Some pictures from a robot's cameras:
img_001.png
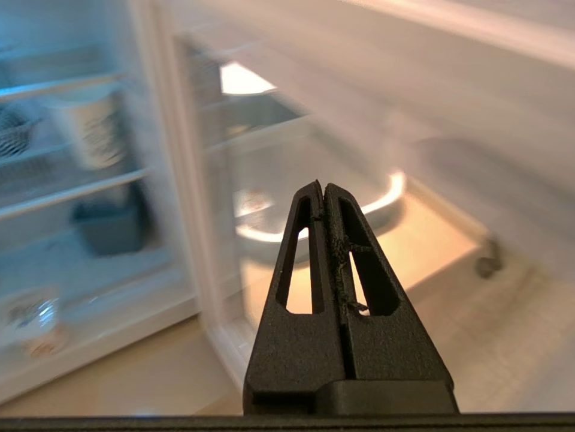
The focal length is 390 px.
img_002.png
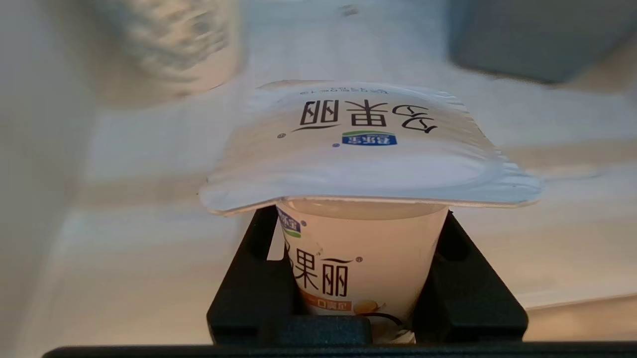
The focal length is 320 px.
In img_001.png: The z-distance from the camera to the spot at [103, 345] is 47.5cm.
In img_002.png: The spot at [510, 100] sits 23.4cm from the camera.
